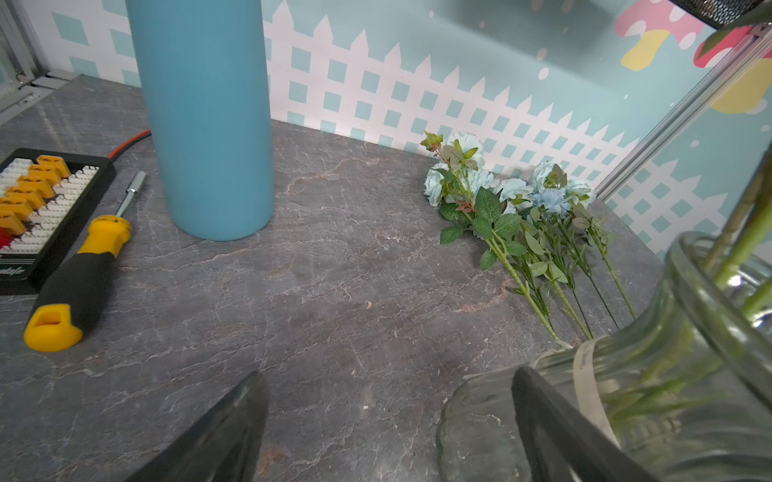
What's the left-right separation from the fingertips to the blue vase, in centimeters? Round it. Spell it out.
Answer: left by twelve centimetres
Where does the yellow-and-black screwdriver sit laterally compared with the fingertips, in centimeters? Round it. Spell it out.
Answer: left by twenty-two centimetres
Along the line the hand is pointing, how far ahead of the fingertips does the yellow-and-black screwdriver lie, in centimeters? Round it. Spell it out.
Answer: eight centimetres
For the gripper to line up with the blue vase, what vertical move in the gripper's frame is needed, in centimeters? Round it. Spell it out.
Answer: up by eleven centimetres
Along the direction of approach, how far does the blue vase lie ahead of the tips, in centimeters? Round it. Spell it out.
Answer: fourteen centimetres
